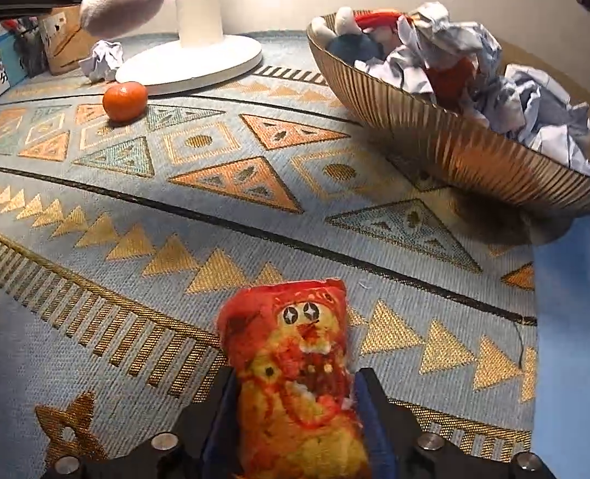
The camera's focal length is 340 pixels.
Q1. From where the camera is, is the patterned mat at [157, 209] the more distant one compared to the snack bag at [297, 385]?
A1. yes

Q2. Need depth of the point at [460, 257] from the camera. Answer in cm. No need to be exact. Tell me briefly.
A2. The point at [460, 257] is at a depth of 16 centimetres.

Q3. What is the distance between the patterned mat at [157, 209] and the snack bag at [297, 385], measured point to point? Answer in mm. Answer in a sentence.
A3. The distance separating the patterned mat at [157, 209] and the snack bag at [297, 385] is roughly 131 millimetres.

